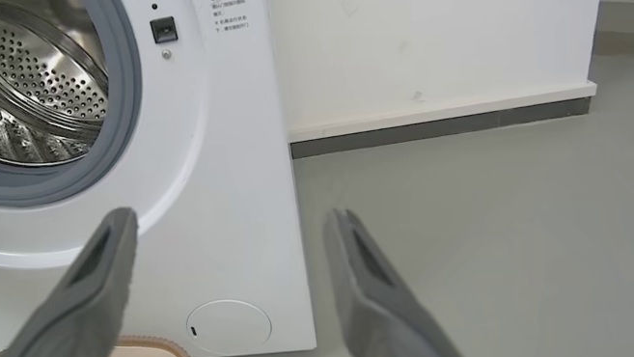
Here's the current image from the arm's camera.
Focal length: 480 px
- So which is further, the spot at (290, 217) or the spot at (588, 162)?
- the spot at (588, 162)
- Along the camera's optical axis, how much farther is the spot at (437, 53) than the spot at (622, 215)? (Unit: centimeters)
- 18.5 cm
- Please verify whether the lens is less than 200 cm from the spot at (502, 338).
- yes
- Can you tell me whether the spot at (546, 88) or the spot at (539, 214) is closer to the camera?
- the spot at (539, 214)
